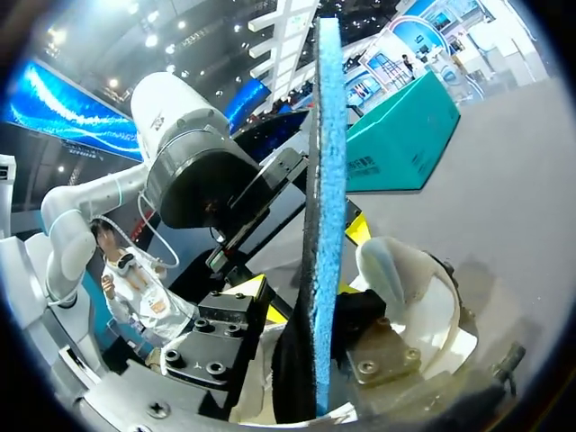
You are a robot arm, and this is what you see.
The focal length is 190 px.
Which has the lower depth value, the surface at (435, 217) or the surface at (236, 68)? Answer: The surface at (435, 217).
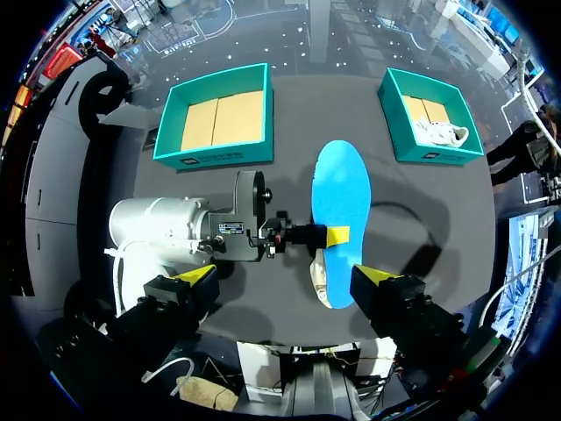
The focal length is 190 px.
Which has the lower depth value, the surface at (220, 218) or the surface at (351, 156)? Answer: The surface at (220, 218).
